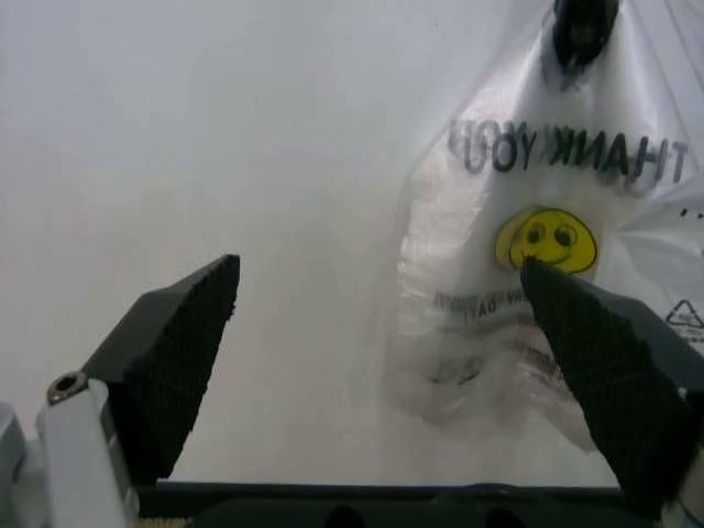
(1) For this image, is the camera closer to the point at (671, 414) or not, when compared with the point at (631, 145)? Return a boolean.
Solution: True
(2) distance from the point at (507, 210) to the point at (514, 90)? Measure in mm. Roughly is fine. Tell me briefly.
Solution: 96 mm or so.
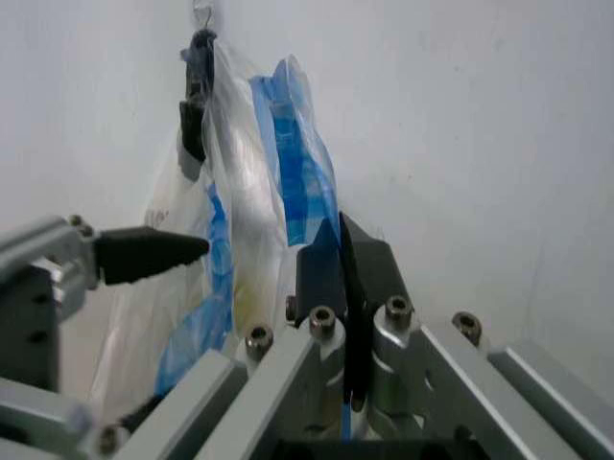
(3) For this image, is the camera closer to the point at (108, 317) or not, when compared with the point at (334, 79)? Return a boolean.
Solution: False
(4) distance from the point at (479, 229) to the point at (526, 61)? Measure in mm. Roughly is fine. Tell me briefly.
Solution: 136 mm or so.
